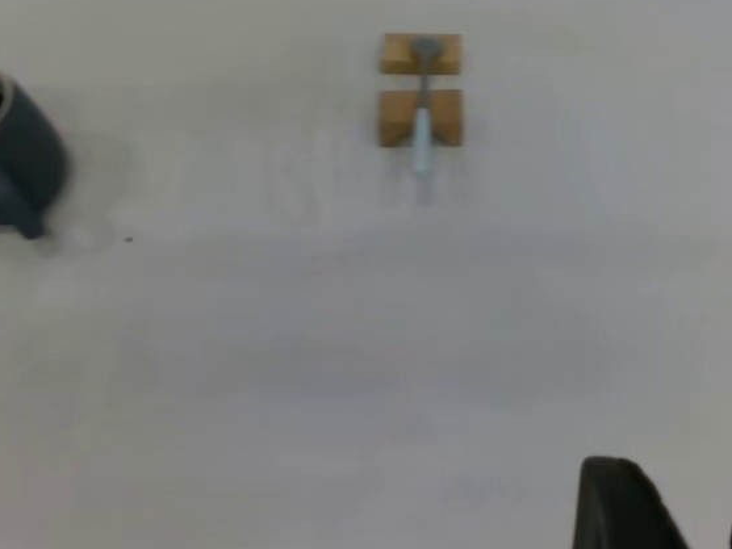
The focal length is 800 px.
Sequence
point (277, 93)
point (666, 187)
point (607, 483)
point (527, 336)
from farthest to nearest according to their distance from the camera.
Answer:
point (277, 93) > point (666, 187) > point (527, 336) > point (607, 483)

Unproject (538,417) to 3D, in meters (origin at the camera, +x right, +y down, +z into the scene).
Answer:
(0.104, 0.086, 0.480)

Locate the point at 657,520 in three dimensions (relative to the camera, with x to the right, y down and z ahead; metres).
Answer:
(0.037, 0.031, 0.101)

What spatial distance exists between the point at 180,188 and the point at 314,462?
0.231 metres

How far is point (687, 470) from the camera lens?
0.458 meters

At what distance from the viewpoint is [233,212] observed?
0.570 m

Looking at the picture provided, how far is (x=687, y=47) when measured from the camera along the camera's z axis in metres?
0.622

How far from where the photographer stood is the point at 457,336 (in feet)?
1.673

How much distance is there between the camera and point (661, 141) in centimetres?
57.8

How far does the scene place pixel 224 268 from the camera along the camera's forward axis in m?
0.547

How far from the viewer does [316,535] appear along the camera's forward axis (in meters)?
0.453

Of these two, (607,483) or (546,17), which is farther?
(546,17)

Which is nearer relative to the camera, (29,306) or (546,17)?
(29,306)

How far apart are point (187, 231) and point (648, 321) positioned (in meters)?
0.315

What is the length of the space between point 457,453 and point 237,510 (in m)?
0.133

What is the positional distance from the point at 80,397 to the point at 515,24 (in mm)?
431

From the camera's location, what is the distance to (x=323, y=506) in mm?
461

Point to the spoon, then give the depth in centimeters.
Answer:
(419, 121), 56.5 centimeters

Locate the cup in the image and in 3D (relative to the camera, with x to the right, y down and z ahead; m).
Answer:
(0, 155), at (-0.226, -0.074, 0.503)
